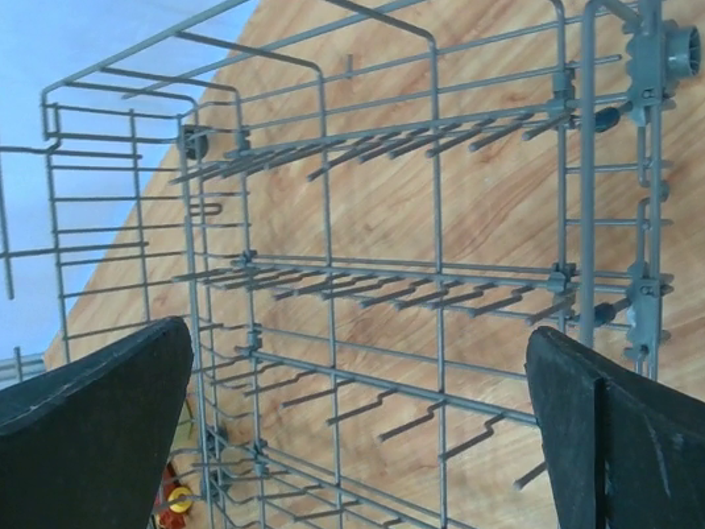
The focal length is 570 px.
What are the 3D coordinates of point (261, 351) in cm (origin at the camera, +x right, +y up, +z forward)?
(-9.4, -9.1, 59.5)

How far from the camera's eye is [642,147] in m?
0.305

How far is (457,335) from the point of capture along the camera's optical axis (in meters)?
0.423

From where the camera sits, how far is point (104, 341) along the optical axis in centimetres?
85.9

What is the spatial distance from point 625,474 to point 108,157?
0.680 metres

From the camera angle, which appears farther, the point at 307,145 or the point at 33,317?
the point at 33,317

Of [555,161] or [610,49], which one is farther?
[555,161]

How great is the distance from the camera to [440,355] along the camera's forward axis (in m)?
0.413

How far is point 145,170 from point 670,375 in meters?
0.595

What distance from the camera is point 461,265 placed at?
0.415 meters

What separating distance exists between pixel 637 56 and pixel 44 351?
3.519 ft

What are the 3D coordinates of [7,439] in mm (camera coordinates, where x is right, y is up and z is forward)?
(-47, -24, 80)

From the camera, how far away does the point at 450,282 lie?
0.416 metres

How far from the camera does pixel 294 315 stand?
1.812 ft

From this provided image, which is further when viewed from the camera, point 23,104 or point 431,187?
point 23,104

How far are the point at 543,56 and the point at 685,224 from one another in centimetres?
14.0

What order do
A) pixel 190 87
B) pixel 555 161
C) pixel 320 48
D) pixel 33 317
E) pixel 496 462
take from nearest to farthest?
pixel 555 161
pixel 496 462
pixel 320 48
pixel 190 87
pixel 33 317

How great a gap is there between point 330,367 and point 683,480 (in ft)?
1.467

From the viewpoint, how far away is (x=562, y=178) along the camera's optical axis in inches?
13.97

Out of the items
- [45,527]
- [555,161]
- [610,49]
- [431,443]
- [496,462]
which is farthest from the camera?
[431,443]

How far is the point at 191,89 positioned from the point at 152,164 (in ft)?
0.419

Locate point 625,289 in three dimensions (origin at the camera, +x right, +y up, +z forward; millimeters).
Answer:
(162, -15, 327)

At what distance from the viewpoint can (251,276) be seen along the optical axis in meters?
0.592
